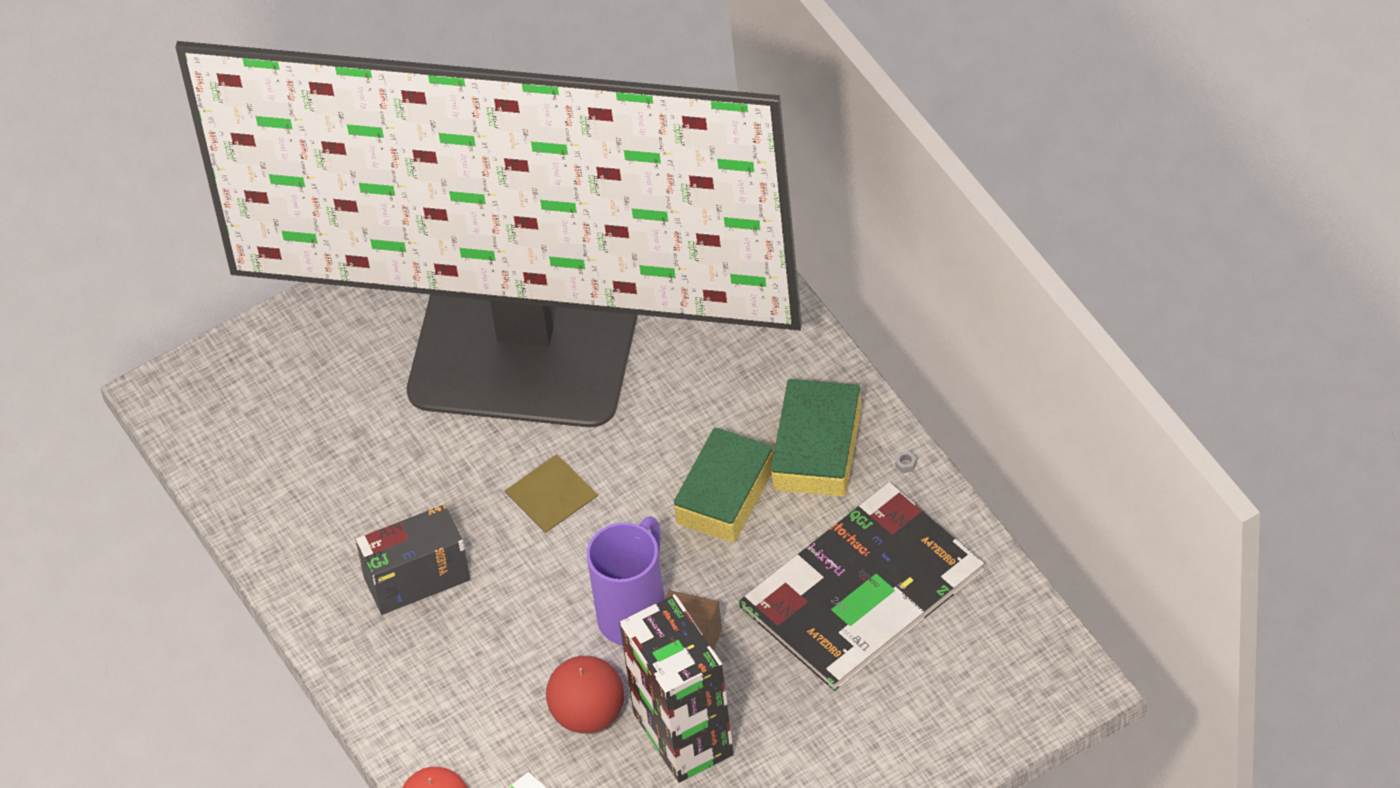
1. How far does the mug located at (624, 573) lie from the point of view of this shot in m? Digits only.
5.10
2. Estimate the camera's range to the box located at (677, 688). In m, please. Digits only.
4.87
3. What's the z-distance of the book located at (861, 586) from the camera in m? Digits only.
5.10
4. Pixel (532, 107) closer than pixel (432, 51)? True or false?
true
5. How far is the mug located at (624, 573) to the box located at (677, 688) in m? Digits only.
0.27
